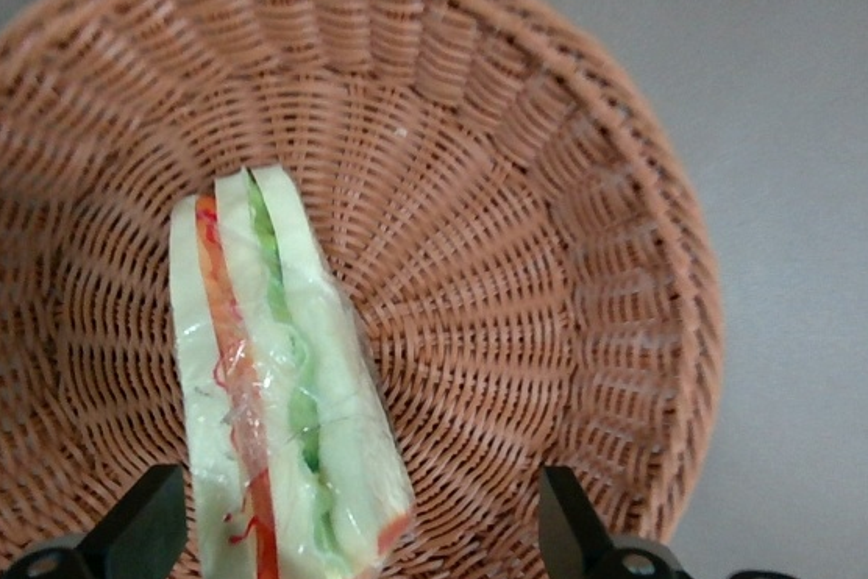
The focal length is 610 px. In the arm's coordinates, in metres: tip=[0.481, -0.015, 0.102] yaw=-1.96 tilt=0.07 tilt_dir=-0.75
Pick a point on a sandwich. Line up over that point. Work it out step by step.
Sandwich: at (284, 417)
Where the gripper would land: (366, 476)
Error right in the image ≈ -0.021 m
Error up in the image ≈ 0.016 m
Image right, in the arm's axes = (cos(yaw), sin(yaw)) = (cos(-1.96), sin(-1.96)) = (-0.379, -0.925)
Image up, in the arm's axes = (-sin(yaw), cos(yaw)) = (0.925, -0.379)
Move = error right × image right + error up × image up = -0.021 × (-0.379, -0.925) + 0.016 × (0.925, -0.379) = (0.023, 0.013) m
Goal = tip + move = (0.481, -0.015) + (0.023, 0.013) = (0.504, -0.002) m
Length of the move = √(0.023² + 0.013²) = 0.026 m
Lined up already (within 0.02 m)? 0.026 ≥ 0.02, so no
